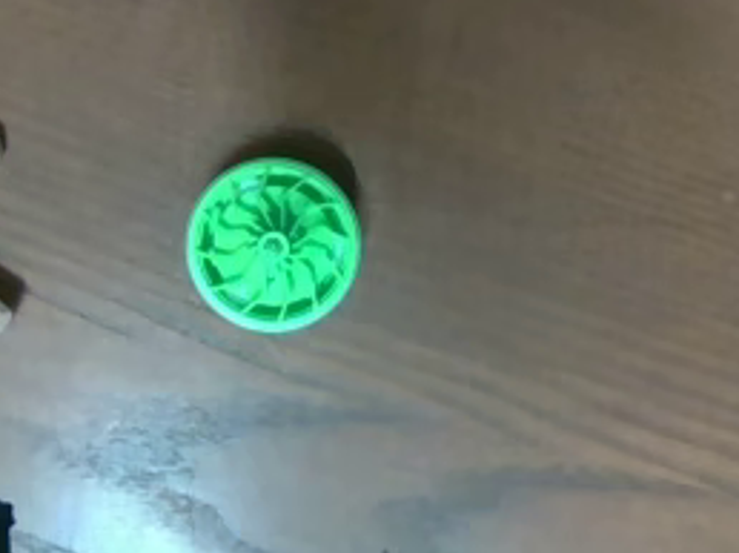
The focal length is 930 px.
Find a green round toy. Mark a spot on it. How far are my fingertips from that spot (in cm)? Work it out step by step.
Where the fingertips would meet: pixel (374, 551), depth ≈ 9.5 cm
Green round toy: pixel (273, 230), depth ≈ 27.6 cm
Ahead = object depth - fingertip depth = 27.6 - 9.5 = 18.1 cm
Right of the fingertips ≈ -3.2 cm
Down from the fingertips ≈ -3.1 cm
Total distance = √(ahead² + right² + down²) = √(18.1² + (-3.2)² + (-3.1)²) = 18.6 cm
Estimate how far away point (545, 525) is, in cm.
31.3
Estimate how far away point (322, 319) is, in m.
0.30
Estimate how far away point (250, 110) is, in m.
0.30
